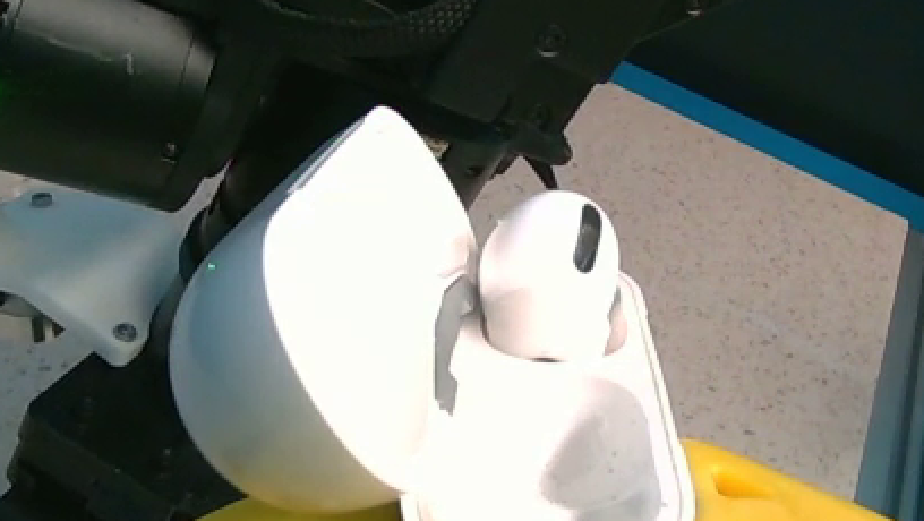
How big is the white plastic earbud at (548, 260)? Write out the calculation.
Actual size ≈ 1.6 cm
Edges: (539, 359), (556, 190)
Size in the image = √((556 - 539)² + (359 - 190)²) = 170 px
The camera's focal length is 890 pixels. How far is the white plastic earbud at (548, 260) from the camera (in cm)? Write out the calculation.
Depth = focal length · actual size / size in the image = 890 · 1.6 / 170 = 8.4 cm
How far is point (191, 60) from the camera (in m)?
0.167
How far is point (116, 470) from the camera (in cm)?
20.2
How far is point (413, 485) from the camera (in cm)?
6.6
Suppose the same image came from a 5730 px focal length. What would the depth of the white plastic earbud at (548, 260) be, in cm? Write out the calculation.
Depth = focal length · actual size / size in the image = 5730 · 1.6 / 170 = 53.9 cm
